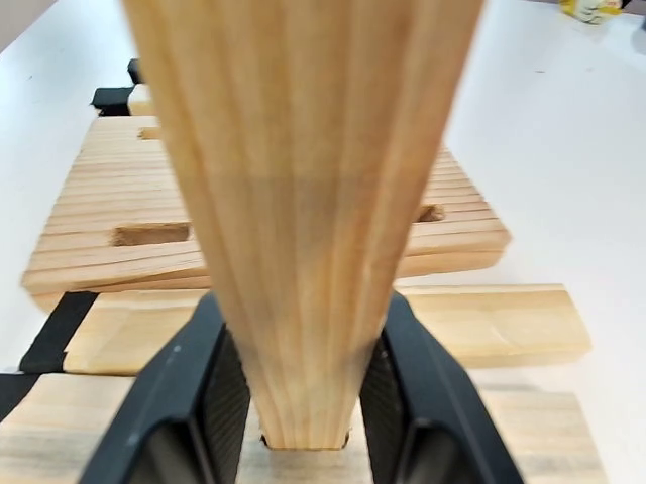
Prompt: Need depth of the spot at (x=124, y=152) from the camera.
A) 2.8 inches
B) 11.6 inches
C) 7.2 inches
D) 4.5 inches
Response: C)

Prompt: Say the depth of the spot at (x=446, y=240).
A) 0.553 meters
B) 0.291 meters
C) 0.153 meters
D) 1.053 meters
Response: C)

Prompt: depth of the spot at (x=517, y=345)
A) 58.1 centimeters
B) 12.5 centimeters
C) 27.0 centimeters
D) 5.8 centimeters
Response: B)

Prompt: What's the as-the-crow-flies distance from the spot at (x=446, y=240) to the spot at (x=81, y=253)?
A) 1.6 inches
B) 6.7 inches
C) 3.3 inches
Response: B)

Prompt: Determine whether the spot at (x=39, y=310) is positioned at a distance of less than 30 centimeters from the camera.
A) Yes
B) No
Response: A)

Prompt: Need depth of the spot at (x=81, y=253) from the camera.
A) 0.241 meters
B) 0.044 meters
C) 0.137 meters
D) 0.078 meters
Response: C)

